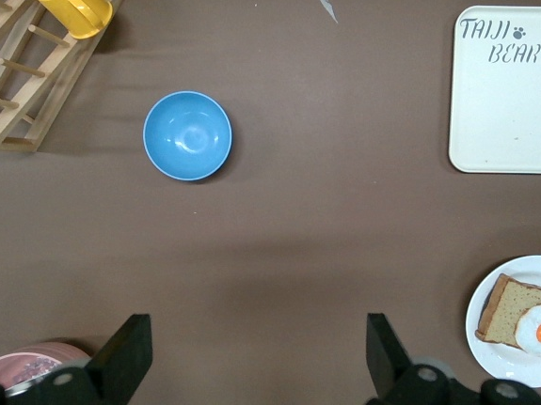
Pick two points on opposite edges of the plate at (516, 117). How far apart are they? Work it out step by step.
Real span ~ 26.5 cm
Opposite edges: (514, 172), (517, 6)
Apparent span = sqrt((517 - 514)**2 + (172 - 6)**2) = 166 px
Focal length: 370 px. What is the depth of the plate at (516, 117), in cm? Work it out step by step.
Distance from the camera = focal length * real span / apparent span = 370 * 26.5 / 166 = 59.1 cm
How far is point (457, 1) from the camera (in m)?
0.581
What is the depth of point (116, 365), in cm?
11.9
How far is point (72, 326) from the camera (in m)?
0.623
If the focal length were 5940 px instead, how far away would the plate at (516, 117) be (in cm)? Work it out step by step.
Distance from the camera = focal length * real span / apparent span = 5940 * 26.5 / 166 = 948.3 cm
